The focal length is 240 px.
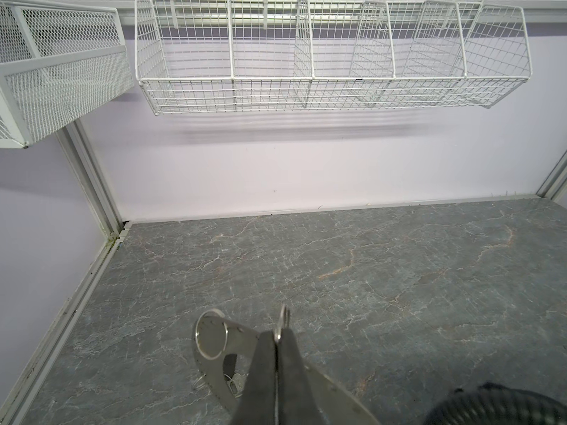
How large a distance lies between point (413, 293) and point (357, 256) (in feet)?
0.365

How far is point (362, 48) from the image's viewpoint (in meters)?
0.455

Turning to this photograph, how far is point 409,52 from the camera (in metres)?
0.469

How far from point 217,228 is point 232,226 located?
3.5cm

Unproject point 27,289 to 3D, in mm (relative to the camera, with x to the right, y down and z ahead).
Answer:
(-395, 111, 346)

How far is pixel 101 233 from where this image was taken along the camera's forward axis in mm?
523

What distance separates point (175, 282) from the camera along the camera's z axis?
0.433 meters

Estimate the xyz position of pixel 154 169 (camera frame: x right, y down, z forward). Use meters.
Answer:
(-0.292, -0.092, 0.522)

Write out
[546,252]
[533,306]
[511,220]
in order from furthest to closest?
1. [511,220]
2. [546,252]
3. [533,306]

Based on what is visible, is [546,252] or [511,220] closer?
[546,252]

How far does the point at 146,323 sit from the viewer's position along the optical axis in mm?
369

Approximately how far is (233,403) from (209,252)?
0.406 meters

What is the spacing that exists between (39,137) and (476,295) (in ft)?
2.093

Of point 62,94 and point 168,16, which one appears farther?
point 168,16

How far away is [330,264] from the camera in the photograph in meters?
0.479

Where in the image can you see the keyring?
[210,340]

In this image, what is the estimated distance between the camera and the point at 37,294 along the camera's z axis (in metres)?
0.362

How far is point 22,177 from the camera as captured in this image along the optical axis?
1.142 ft
